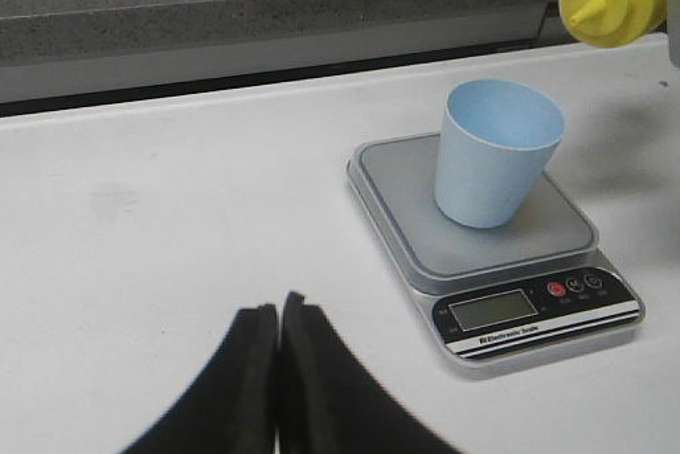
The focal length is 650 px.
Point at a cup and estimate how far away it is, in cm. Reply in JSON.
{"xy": [502, 127], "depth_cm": 45.8}
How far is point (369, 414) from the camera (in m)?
0.081
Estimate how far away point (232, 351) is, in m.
0.103
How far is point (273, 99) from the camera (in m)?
0.628
